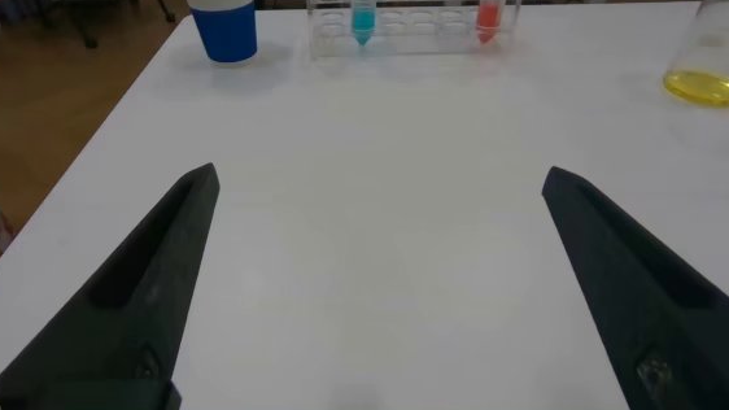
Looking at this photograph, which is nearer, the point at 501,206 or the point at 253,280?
the point at 253,280

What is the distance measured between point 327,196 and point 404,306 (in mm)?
110

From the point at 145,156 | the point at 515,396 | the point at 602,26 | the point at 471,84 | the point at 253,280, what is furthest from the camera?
the point at 602,26

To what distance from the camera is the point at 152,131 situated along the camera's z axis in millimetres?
388

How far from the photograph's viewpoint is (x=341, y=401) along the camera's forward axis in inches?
8.65

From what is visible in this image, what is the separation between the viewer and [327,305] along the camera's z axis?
10.22 inches

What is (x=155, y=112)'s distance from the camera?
16.21 inches

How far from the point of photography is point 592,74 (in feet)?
1.55

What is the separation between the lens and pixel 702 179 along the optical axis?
13.66 inches

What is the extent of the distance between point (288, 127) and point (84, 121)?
1716 millimetres

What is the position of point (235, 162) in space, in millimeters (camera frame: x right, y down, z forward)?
(-111, -36, 355)

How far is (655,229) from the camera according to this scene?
309 millimetres

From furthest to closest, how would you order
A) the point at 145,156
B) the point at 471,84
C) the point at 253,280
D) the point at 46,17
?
the point at 46,17 → the point at 471,84 → the point at 145,156 → the point at 253,280

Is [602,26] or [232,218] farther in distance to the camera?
[602,26]

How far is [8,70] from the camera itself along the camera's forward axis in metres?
2.01

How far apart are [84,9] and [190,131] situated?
301.4 centimetres

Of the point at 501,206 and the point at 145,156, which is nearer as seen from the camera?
the point at 501,206

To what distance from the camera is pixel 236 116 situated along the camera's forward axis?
0.41m

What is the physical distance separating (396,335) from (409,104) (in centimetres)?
25.2

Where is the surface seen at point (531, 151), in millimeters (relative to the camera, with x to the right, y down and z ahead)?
(146, -47, 372)

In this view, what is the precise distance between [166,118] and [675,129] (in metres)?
0.49

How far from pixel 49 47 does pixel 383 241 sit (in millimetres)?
2733

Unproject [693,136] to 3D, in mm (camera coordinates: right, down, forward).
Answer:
(300, -62, 390)
